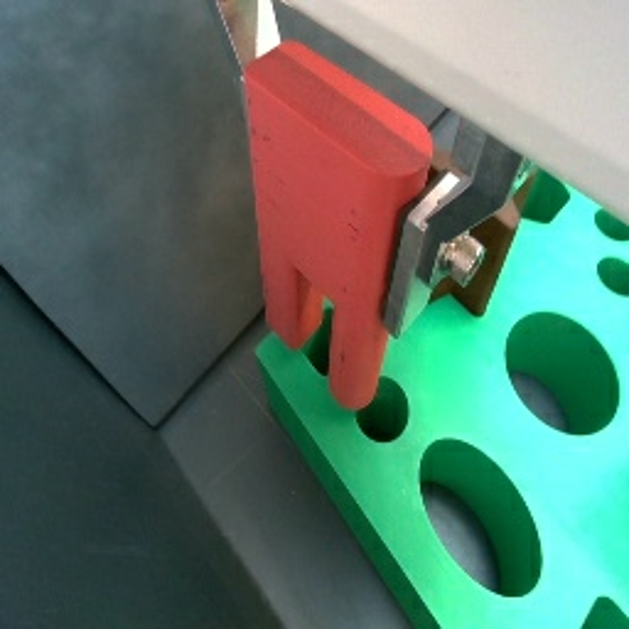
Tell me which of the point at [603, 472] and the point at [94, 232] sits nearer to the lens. The point at [603, 472]
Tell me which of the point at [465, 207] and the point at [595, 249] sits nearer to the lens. The point at [465, 207]
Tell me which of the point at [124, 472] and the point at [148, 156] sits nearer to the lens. The point at [124, 472]
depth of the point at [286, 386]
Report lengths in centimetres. ~19.7 cm
